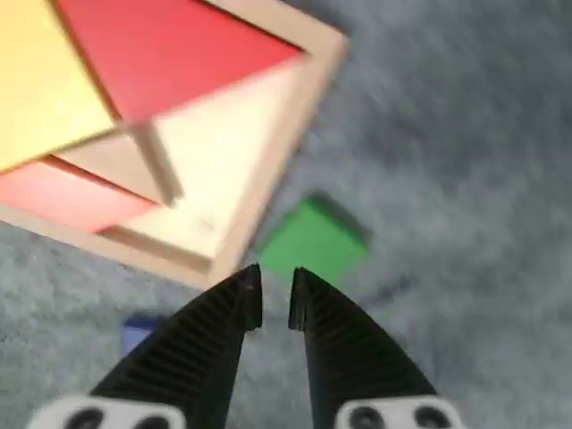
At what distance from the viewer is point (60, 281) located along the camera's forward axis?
0.198m

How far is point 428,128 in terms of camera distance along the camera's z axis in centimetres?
16.0

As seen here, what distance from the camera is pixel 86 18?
13.8cm

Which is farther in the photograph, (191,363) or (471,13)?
(471,13)

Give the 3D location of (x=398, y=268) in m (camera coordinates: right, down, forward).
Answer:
(0.054, 0.027, 0.187)

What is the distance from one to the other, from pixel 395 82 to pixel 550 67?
0.183ft

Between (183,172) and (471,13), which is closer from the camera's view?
(471,13)

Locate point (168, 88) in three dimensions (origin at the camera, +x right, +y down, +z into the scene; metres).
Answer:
(-0.041, -0.044, 0.149)

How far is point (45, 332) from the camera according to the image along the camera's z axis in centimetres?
21.4

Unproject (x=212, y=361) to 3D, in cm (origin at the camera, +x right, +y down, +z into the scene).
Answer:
(-1.5, 3.3, 8.9)

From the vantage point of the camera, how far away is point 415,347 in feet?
0.671

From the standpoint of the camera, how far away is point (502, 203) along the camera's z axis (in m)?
0.171

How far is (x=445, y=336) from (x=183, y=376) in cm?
15.7

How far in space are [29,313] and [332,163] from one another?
6.75 inches

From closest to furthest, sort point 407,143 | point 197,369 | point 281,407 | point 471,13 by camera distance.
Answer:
point 197,369 → point 471,13 → point 407,143 → point 281,407

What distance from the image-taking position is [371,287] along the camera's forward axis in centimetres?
19.2

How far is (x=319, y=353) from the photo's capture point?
0.093 metres

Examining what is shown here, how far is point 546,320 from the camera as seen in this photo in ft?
0.641

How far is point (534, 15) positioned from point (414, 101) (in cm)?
4.8

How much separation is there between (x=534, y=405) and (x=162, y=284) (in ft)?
0.686

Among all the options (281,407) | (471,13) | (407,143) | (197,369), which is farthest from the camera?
(281,407)

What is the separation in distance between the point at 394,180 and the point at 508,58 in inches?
2.35

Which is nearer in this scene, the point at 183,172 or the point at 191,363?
the point at 191,363
